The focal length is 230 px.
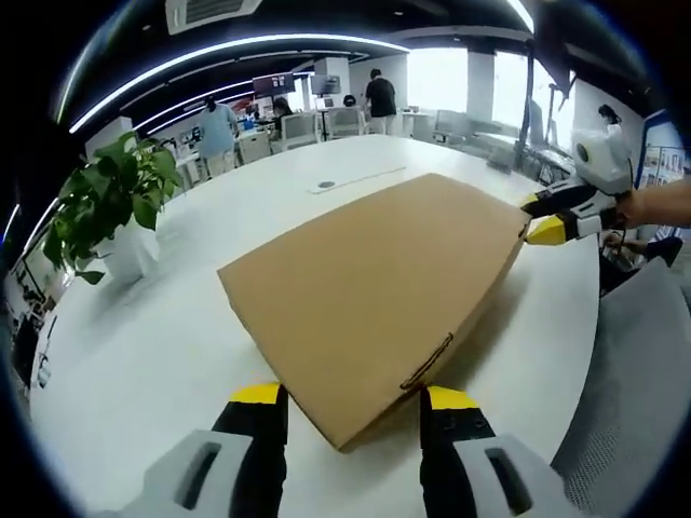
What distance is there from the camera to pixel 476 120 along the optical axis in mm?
2896

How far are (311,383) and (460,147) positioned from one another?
3146 millimetres

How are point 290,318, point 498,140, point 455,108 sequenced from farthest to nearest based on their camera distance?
point 455,108 > point 498,140 > point 290,318

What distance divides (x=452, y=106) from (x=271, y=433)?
4975mm

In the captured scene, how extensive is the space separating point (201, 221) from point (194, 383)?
42.0 cm

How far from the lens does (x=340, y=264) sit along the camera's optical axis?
14.3cm

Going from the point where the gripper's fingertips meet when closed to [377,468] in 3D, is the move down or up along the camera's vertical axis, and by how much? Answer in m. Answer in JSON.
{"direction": "down", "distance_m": 0.091}

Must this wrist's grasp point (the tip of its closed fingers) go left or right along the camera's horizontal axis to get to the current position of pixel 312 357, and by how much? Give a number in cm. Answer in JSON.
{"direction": "left", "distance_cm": 1.8}

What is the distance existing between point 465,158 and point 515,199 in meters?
0.376

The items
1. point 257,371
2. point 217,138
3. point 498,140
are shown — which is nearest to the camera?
point 257,371

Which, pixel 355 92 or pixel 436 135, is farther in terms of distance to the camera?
pixel 355 92

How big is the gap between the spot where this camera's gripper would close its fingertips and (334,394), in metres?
0.036

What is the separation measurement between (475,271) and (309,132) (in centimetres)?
276.0

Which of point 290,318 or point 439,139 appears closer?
point 290,318

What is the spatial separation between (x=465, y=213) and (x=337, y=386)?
0.184m

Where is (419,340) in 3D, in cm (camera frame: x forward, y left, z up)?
(10.5, -3.1, -2.8)

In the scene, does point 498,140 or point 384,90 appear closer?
point 498,140

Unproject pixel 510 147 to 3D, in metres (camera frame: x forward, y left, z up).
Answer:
(1.418, -1.374, 1.202)

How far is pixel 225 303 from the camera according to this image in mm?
257

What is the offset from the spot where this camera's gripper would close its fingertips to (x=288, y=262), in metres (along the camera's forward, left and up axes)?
(0.022, 0.042, 0.063)

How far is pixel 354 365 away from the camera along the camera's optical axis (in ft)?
0.321

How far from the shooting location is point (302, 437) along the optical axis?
149mm

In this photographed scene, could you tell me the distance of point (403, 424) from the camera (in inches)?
6.07

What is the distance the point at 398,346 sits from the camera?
0.340ft

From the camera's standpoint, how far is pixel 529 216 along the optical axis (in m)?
0.203

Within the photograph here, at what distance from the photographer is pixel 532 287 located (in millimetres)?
243

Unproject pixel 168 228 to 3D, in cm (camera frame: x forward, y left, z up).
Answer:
(46.1, 52.1, 14.9)
